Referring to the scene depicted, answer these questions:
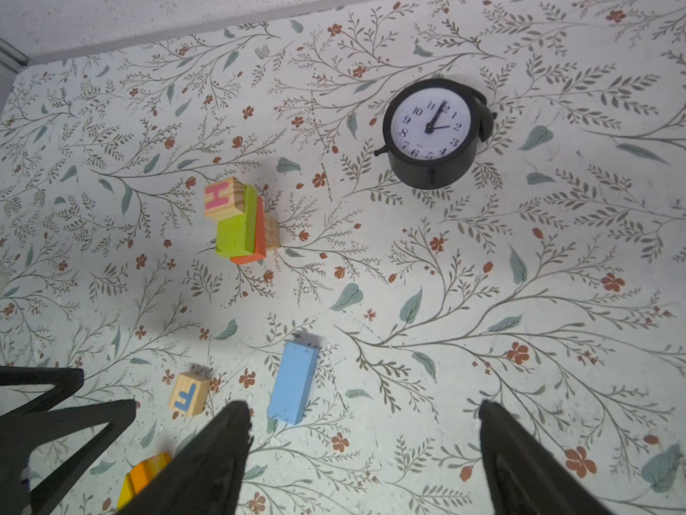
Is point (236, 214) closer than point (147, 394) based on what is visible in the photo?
Yes

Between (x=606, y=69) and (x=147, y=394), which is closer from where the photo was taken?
(x=606, y=69)

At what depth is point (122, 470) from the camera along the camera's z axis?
1.051ft

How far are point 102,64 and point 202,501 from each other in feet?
2.154

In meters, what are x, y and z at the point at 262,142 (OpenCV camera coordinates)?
(-0.095, -0.130, 0.366)

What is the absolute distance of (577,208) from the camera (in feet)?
0.792

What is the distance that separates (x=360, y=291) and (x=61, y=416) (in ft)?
0.692

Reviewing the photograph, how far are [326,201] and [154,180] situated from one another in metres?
0.245

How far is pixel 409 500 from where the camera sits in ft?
0.770

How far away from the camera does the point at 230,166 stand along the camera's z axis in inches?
14.67

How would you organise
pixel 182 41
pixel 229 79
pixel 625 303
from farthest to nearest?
pixel 182 41
pixel 229 79
pixel 625 303

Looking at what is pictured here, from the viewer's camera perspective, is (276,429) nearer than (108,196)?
Yes

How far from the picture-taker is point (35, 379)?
23.6cm

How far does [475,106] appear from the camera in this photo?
0.815 ft

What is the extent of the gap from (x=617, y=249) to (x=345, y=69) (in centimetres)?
32.6

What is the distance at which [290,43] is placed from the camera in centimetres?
39.2

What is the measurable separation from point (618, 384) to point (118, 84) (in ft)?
2.291

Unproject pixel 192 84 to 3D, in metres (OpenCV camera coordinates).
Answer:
(-0.209, -0.227, 0.431)

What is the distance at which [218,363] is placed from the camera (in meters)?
0.316

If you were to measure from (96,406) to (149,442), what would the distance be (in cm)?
14.3

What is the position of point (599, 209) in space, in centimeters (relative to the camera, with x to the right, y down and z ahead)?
(21.7, -3.8, 23.6)

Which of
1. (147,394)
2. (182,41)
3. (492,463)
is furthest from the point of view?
(182,41)

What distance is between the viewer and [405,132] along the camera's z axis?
27.7cm
